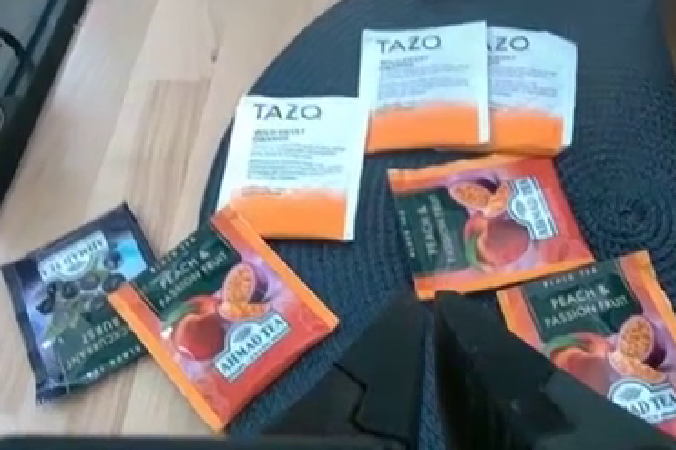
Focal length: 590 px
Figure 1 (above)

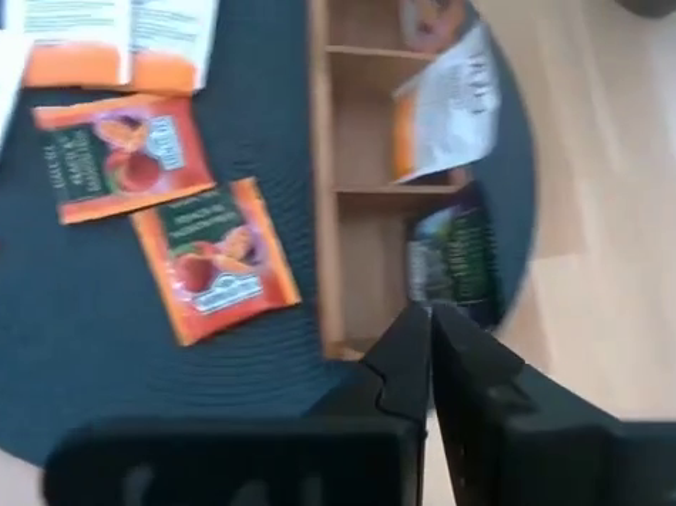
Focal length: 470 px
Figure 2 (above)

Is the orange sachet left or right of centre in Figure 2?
Left
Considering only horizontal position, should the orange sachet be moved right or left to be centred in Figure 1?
Right
